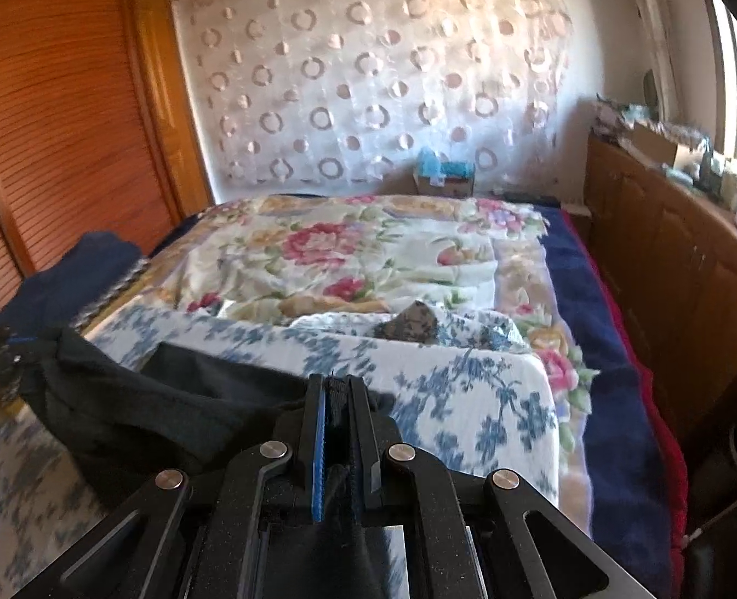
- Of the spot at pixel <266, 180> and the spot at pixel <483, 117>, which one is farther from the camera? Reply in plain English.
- Probably the spot at pixel <266, 180>.
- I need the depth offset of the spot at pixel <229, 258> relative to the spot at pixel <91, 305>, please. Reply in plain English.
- 707mm behind.
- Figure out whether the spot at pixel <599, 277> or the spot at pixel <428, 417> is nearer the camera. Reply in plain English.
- Pretty sure it's the spot at pixel <428, 417>.
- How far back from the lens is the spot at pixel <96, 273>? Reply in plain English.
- Roughly 315mm.
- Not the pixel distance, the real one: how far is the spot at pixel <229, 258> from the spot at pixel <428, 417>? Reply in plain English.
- I'd say 950mm.
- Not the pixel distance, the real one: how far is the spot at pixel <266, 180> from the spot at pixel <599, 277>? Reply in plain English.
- That's roughly 1955mm.
